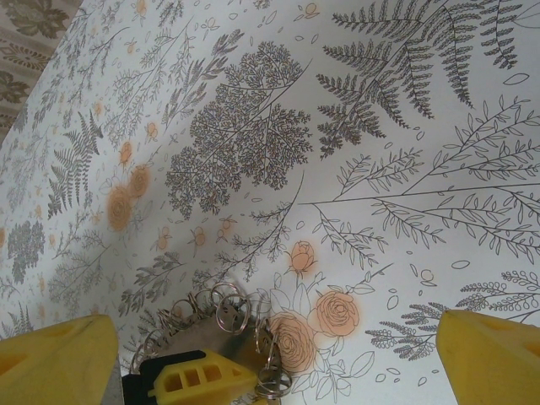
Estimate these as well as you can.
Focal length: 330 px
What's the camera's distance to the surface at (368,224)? 18.7 centimeters
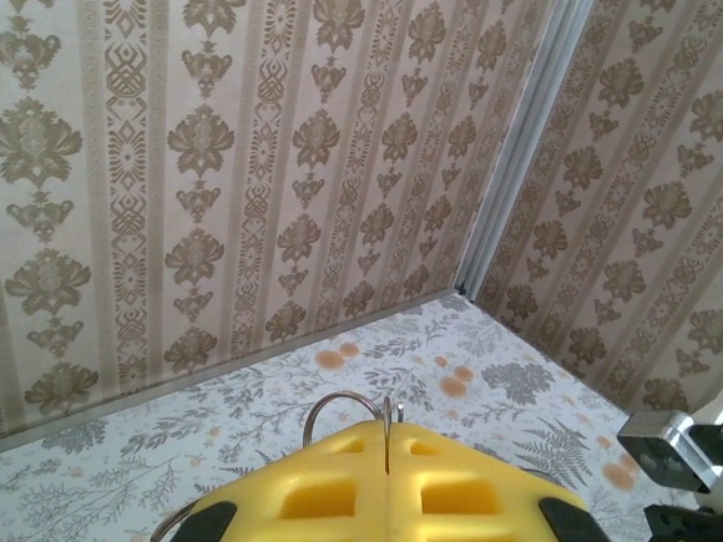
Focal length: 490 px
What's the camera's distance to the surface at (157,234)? 51.0 centimeters
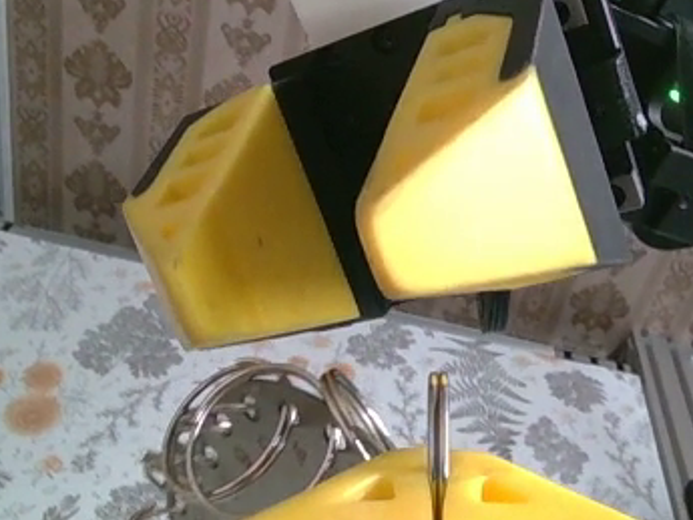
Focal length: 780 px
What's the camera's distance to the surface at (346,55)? 18.2 centimeters
